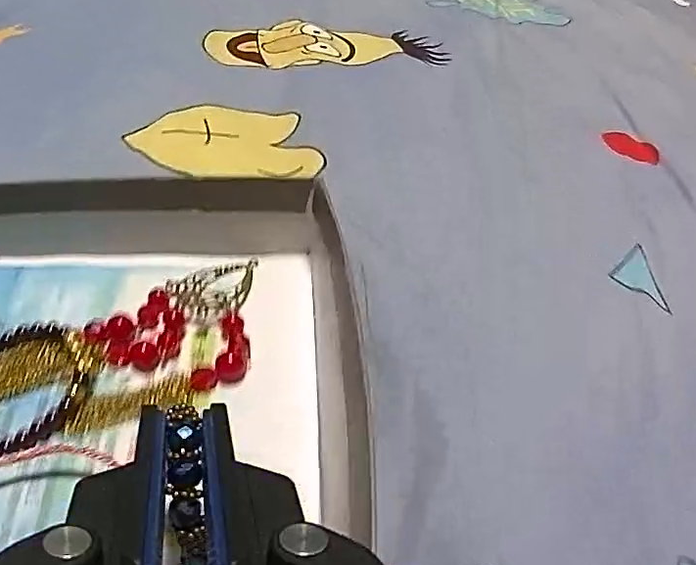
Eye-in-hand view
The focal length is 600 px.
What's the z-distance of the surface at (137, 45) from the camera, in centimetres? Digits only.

37.1

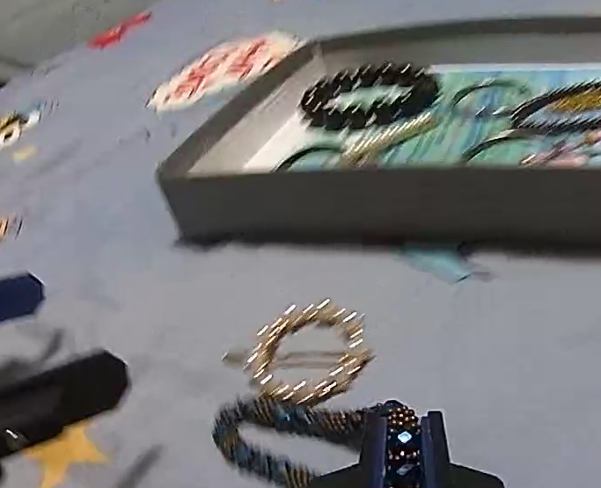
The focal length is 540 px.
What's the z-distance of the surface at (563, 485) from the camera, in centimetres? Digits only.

10.9

